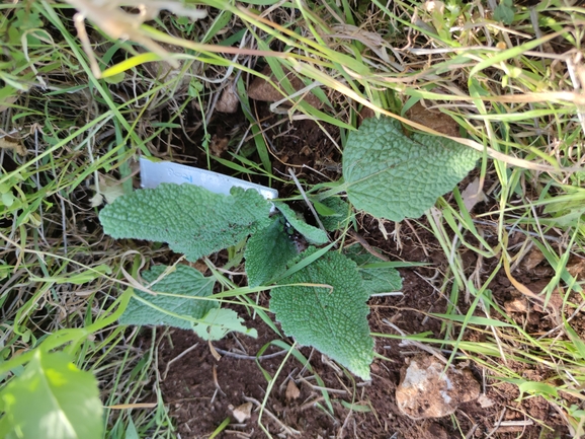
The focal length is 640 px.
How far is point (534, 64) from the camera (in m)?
0.347
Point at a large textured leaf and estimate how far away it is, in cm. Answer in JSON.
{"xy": [186, 218], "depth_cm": 39.8}
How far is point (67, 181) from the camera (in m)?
0.415
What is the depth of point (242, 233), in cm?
41.5
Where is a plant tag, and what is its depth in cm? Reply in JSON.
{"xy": [194, 177], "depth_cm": 42.2}
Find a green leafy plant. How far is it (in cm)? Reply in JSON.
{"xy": [273, 249], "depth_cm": 42.9}
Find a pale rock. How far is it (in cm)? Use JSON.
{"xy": [433, 388], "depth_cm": 42.2}
